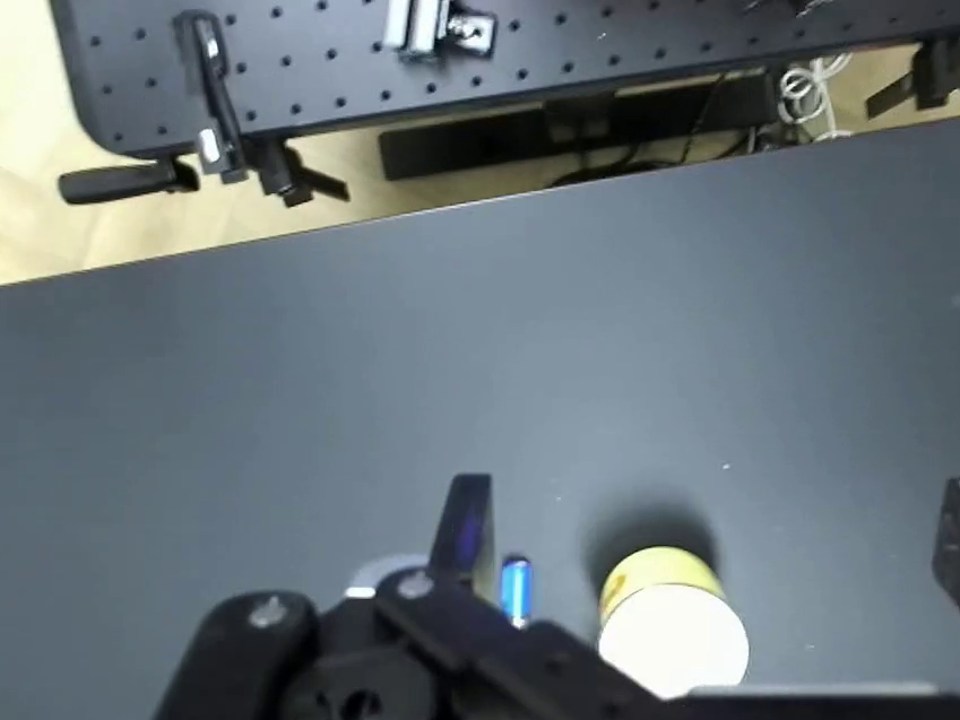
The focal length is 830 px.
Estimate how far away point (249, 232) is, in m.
1.423
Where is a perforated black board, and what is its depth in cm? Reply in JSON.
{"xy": [572, 51], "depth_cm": 53.7}
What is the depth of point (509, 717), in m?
0.090
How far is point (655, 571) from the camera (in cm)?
54.8
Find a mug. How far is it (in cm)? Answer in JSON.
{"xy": [668, 633], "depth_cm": 51.9}
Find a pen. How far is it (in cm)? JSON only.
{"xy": [516, 589], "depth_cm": 59.4}
